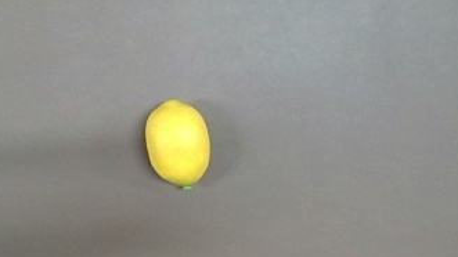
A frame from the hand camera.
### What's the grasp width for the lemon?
The breadth of the lemon is about 6.0 centimetres.

